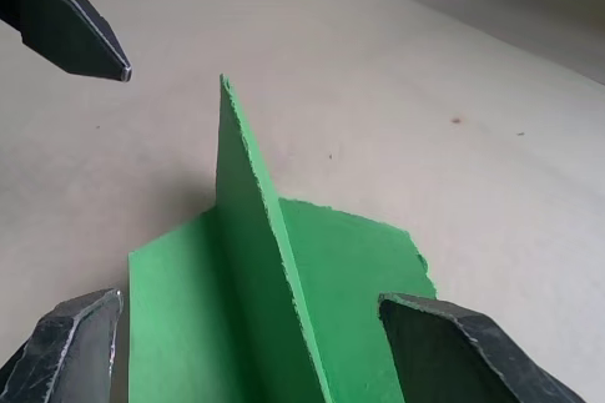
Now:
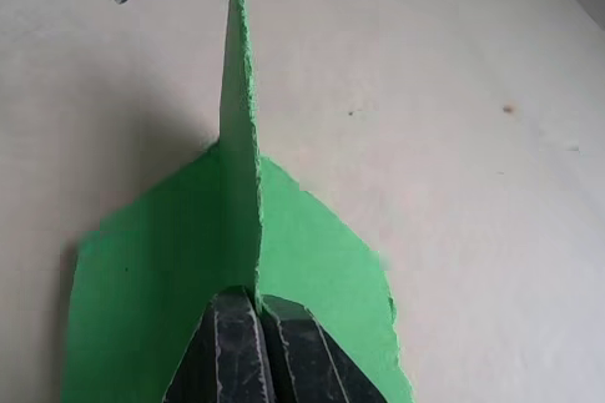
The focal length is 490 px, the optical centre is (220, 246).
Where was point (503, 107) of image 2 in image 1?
[451, 120]
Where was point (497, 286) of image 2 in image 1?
[485, 242]
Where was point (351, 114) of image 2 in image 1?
[330, 156]
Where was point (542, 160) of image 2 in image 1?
[493, 146]
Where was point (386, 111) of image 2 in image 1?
[357, 147]
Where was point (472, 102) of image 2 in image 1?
[424, 123]
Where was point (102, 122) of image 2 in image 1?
[146, 210]
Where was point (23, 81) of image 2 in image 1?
[82, 198]
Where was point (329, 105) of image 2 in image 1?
[313, 154]
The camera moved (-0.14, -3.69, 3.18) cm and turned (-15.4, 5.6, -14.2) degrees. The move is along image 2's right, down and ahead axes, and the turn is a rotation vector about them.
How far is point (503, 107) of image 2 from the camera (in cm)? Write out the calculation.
Same point in image 1: (451, 120)
Lens distortion: small
Without the rotation = (451, 120) rotated by (15.4, -5.6, 14.2) degrees = (455, 38)
Parallax in y = 38 - 107 = -69 px
Pixels from centre = 38 - 246 = -208 px
Depth = (focal length × move down - pixels from centre × move ahead) / parallax = (490 × (-3.69) - (-208) × 3.18) / (-69) = (-1808.1 - (-661.44)) / (-69) = -1146.66 / (-69) = 16.6 cm
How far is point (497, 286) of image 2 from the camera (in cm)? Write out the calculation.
Same point in image 1: (485, 242)
Lens distortion: small
Without the rotation = (485, 242) rotated by (15.4, -5.6, 14.2) degrees = (440, 171)
Parallax in y = 171 - 286 = -115 px
Pixels from centre = 171 - 246 = -75 px
Depth = (focal length × move down - pixels from centre × move ahead) / parallax = (490 × (-3.69) - (-75) × 3.18) / (-115) = (-1808.1 - (-238.5)) / (-115) = -1569.6 / (-115) = 13.6 cm
